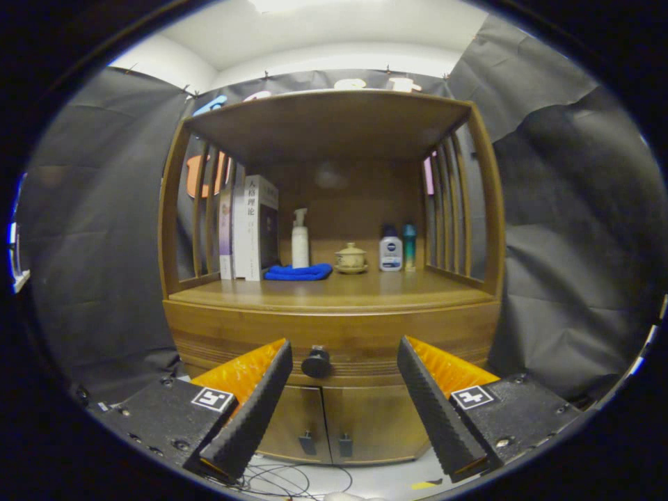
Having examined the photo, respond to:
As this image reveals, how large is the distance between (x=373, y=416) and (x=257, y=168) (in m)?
0.786

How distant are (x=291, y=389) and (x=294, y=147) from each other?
0.594 metres

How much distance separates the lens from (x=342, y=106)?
1.051ft

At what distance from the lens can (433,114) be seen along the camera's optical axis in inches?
12.40

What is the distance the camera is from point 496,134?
0.664 meters

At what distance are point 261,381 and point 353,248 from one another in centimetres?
50.3

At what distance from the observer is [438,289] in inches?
13.91

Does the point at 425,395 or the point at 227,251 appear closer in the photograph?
the point at 425,395

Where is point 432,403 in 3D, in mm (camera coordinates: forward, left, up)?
(69, -43, -78)

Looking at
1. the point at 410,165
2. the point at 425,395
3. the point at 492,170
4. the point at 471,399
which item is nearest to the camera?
the point at 471,399

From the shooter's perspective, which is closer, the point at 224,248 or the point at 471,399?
the point at 471,399

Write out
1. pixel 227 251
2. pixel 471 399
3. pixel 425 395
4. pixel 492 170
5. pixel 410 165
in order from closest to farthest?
1. pixel 471 399
2. pixel 425 395
3. pixel 492 170
4. pixel 227 251
5. pixel 410 165

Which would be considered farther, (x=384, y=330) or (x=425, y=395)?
(x=384, y=330)

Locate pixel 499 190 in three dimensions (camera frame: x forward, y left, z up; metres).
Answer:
(0.251, -0.242, 0.104)

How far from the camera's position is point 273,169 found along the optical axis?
0.636 meters

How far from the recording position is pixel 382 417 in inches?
10.84

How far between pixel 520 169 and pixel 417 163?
1.780ft

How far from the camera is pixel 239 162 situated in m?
0.575

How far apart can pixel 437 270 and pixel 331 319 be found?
352 mm

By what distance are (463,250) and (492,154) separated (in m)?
0.228

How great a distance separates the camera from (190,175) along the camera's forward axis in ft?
3.285

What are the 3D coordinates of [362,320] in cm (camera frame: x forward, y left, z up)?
(27.3, -3.5, -10.3)

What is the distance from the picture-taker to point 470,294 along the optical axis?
0.295 metres
